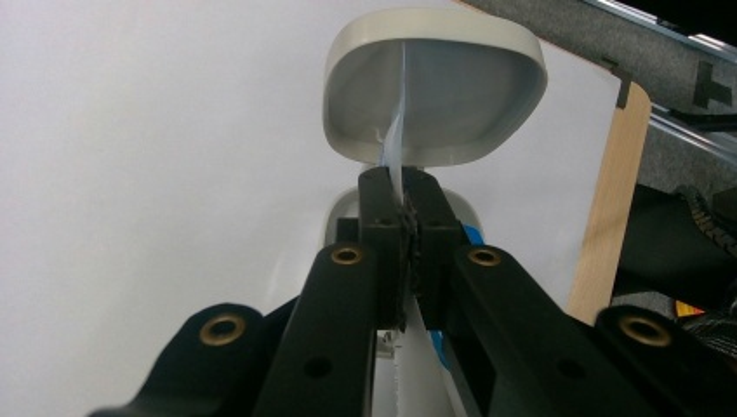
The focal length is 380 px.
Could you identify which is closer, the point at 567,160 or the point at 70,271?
the point at 70,271

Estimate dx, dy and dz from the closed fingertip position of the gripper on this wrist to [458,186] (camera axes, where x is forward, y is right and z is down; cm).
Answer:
(18.0, 5.9, -1.9)

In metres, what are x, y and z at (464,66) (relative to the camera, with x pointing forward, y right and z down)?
(0.124, 0.032, -0.047)

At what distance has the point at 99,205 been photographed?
25.2cm

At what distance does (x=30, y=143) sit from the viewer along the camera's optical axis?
258 millimetres

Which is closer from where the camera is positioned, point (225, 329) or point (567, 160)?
point (225, 329)

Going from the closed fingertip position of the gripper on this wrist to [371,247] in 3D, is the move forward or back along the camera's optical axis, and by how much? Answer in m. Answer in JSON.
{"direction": "back", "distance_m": 0.030}

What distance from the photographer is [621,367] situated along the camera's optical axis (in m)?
0.058

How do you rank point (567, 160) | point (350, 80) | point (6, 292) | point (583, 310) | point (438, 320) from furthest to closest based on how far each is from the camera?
point (567, 160) > point (583, 310) > point (6, 292) > point (350, 80) > point (438, 320)

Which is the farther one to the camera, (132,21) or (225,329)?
(132,21)

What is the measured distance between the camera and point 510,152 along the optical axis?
308 millimetres

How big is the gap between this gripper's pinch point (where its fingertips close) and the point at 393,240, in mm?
26

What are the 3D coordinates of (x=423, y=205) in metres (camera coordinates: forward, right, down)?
(0.099, 0.014, -0.001)

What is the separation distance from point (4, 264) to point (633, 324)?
320 mm

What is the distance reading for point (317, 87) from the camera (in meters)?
0.303

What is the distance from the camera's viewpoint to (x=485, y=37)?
0.341 feet

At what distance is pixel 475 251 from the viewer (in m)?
0.081

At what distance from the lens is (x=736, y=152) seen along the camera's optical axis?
1.091 m

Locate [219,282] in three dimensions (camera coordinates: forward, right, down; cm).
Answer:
(24.7, -9.8, 4.8)

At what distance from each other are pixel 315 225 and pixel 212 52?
16.4 cm

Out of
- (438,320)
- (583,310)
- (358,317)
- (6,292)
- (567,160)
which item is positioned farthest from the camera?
(567,160)

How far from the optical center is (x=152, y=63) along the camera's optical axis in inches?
11.40

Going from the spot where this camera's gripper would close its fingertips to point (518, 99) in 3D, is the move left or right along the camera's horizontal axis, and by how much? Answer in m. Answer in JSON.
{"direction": "right", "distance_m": 0.044}

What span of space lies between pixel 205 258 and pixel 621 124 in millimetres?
371

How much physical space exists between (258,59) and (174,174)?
0.373 feet

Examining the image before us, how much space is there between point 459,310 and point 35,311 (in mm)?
270
